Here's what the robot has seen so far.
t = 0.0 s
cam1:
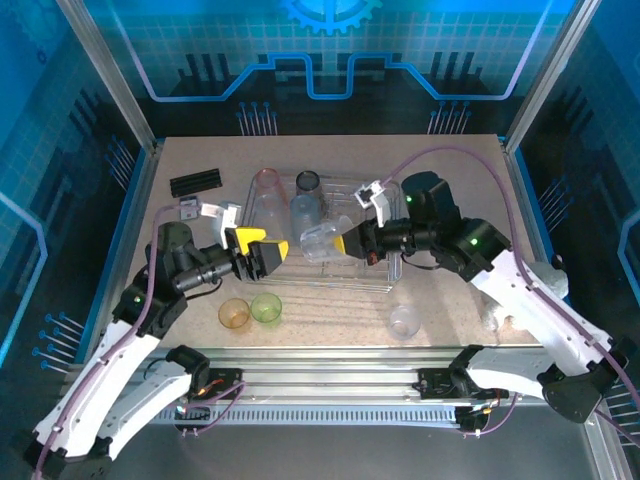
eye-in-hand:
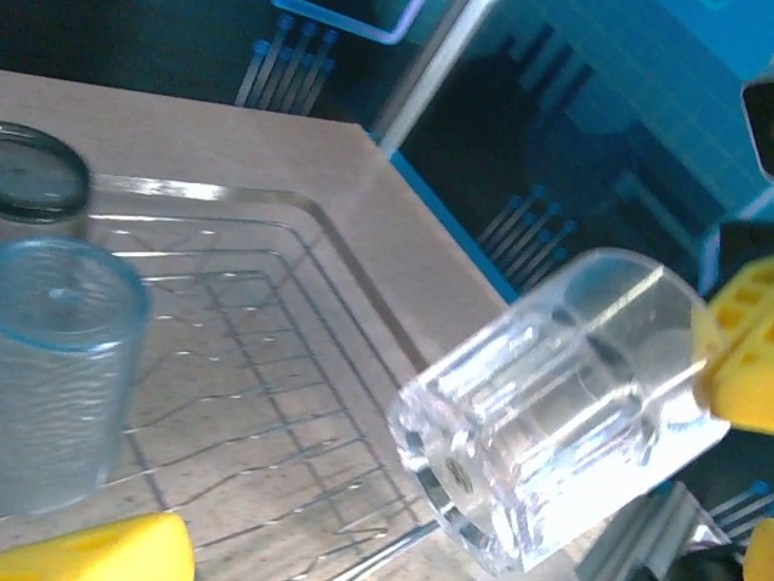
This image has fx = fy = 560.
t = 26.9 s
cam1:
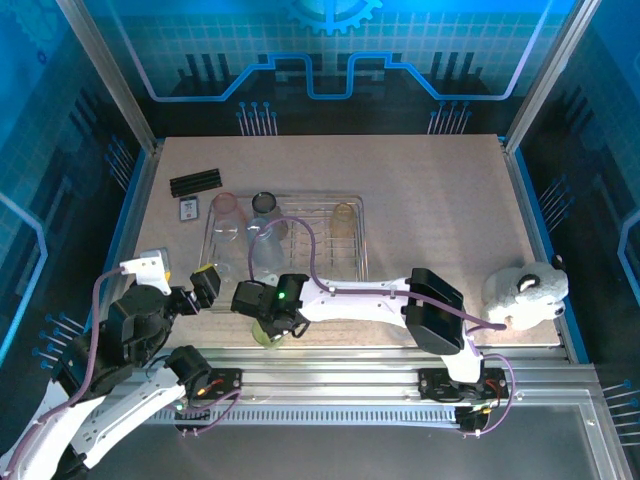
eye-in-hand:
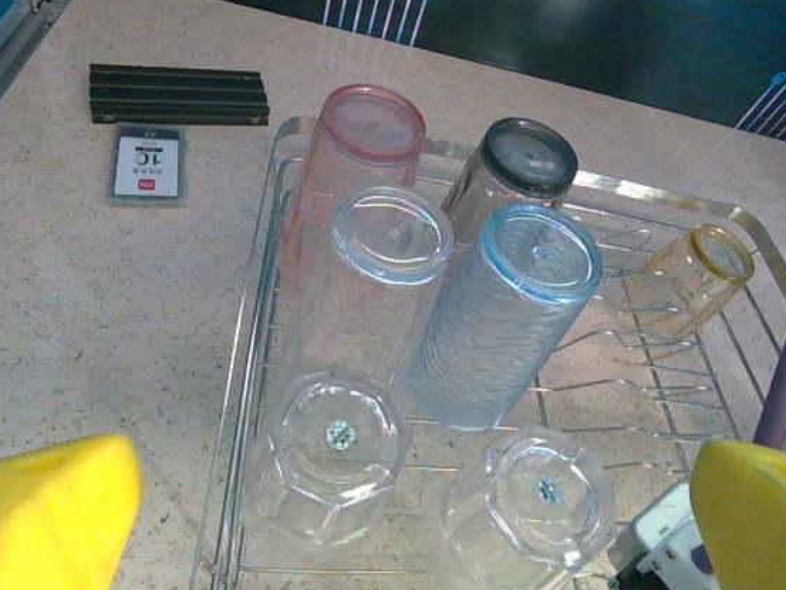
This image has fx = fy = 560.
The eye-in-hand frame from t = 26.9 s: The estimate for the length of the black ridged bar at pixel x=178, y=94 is 150 millimeters.
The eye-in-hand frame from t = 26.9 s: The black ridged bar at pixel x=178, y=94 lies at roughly 498 millimeters from the camera.
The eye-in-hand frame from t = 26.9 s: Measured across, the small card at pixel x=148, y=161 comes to 49 millimeters.
